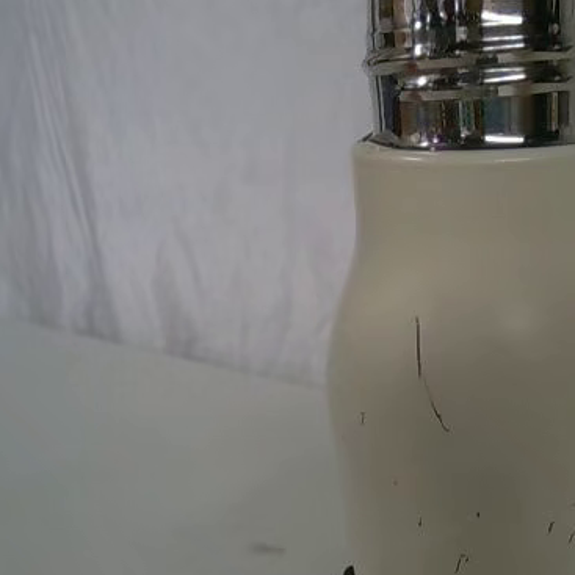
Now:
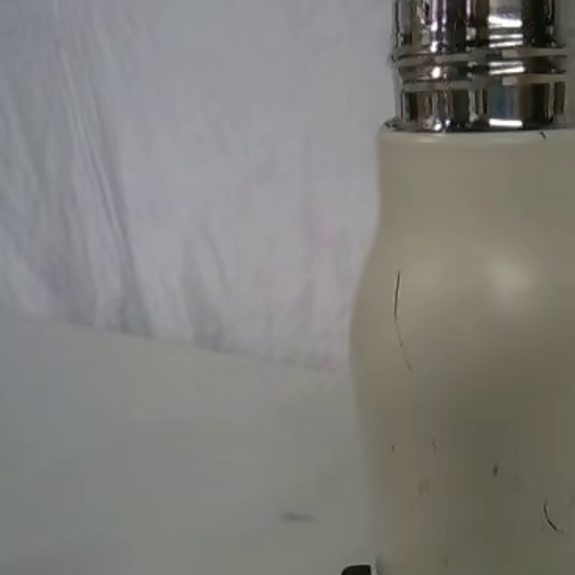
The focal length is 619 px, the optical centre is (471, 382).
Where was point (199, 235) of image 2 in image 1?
[173, 237]
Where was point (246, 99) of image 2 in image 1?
[227, 97]
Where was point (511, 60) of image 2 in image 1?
moved
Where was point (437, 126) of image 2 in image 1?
moved
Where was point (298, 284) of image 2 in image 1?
[276, 292]
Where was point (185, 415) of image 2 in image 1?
[149, 431]
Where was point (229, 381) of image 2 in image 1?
[199, 394]
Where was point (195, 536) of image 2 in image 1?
[152, 569]
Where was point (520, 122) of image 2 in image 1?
moved
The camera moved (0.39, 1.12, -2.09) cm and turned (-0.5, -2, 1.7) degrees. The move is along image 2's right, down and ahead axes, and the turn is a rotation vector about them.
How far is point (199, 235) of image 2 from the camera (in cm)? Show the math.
Match in image 1: (173, 237)
Lens distortion: small
Corrected for the turn = (173, 237) rotated by (0.5, 2, -1.7) degrees = (194, 242)
Shift in y = 242 - 235 = 7 px, too small to triangulate
Depth by eye ~ 58.5 cm
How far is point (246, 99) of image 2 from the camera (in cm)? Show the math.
Match in image 1: (227, 97)
Lens distortion: small
Corrected for the turn = (227, 97) rotated by (0.5, 2, -1.7) degrees = (242, 101)
Shift in x = 242 - 246 = -4 px, too small to triangulate
Depth by eye ~ 50.4 cm
